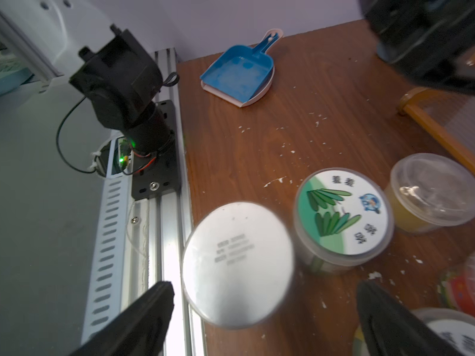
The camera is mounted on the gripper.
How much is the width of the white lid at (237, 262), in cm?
Maybe 8.1 cm.
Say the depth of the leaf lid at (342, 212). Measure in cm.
It's roughly 18.0 cm from the lens.
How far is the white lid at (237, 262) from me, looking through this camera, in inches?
It's 5.7 in away.
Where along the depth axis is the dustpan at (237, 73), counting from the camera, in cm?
Maybe 43.4 cm.
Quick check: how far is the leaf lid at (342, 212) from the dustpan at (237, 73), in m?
Straight line: 0.370 m.
